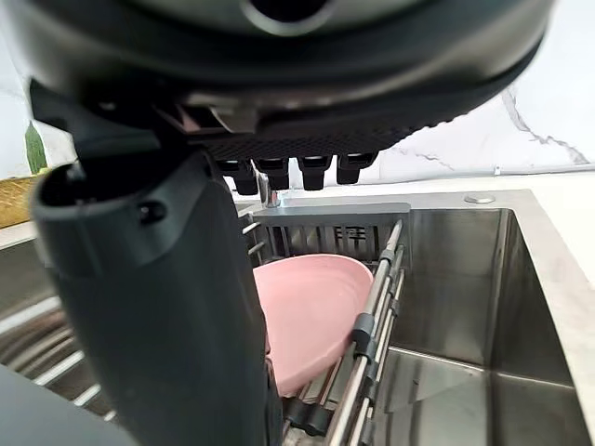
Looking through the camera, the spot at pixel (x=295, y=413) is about 14.7 centimetres away.
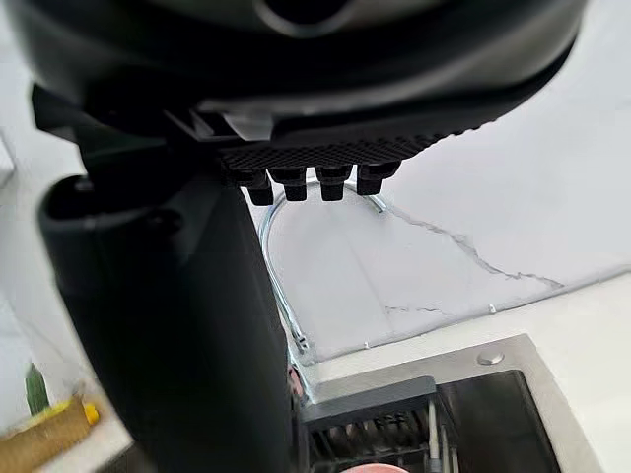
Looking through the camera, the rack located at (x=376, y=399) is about 37.6 centimetres away.
